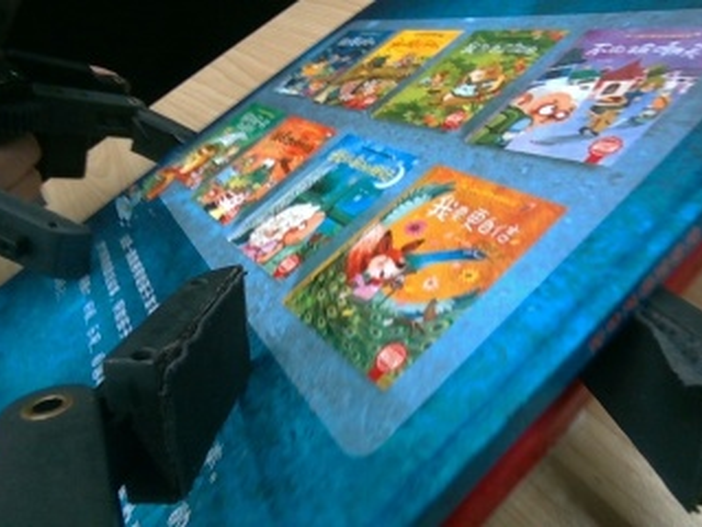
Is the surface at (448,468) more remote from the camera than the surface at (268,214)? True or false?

False

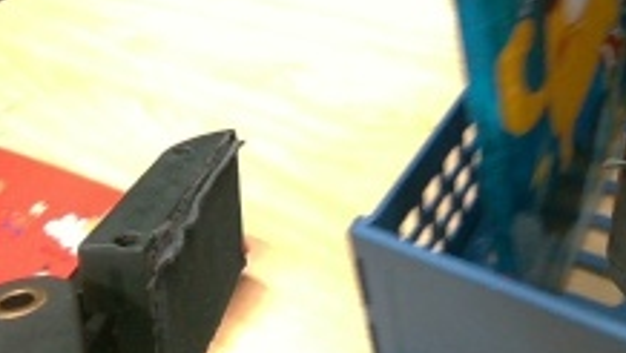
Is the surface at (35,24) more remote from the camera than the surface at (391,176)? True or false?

True

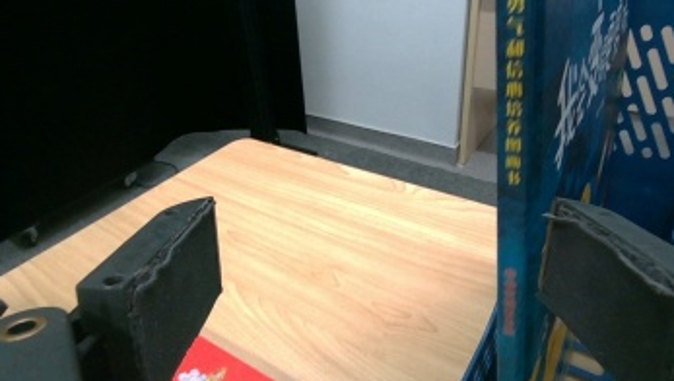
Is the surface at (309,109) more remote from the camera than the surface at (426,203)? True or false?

True

